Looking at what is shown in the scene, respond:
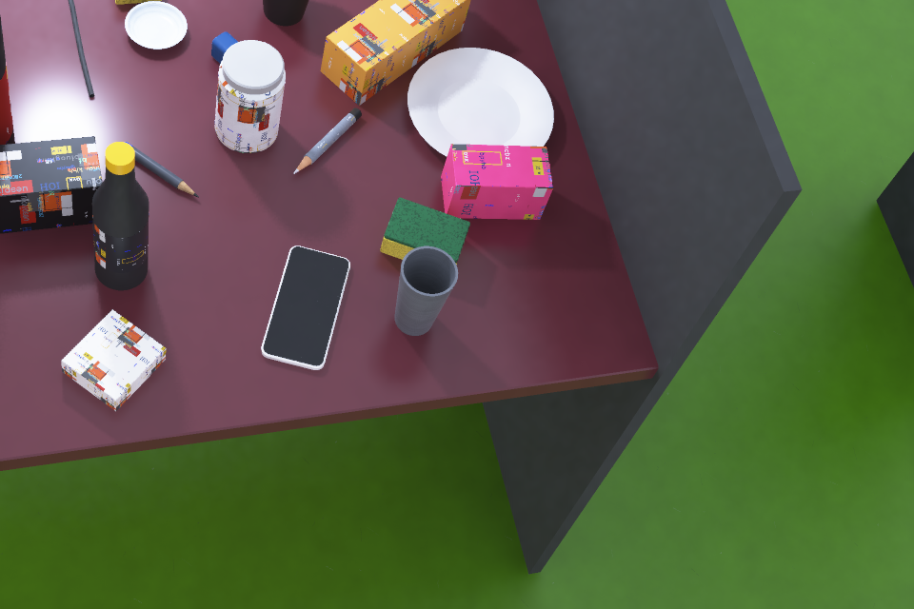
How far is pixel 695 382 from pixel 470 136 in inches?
35.39

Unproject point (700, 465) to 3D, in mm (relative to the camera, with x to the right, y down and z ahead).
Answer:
(415, 275, 2567)

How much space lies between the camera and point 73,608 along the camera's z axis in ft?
7.386

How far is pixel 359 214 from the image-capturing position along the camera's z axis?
184.0 centimetres

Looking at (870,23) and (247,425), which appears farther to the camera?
(870,23)

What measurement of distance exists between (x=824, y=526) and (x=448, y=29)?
1.133 meters

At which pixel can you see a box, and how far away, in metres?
[496,182], 1.812 metres

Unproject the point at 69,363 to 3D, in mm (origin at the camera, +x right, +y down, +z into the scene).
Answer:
(-423, 64, 1641)

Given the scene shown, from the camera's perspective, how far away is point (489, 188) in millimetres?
1812

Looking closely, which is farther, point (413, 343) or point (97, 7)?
point (97, 7)

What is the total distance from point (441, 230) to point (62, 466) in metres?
0.885

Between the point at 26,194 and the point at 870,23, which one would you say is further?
the point at 870,23

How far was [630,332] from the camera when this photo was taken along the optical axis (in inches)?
71.97

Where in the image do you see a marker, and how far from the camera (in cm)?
(329,139), 187.0 cm

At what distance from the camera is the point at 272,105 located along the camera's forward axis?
178.0 centimetres

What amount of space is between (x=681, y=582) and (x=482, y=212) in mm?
889

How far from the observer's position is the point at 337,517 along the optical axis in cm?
240.0

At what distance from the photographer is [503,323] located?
70.92 inches

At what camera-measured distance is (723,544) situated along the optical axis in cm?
250.2
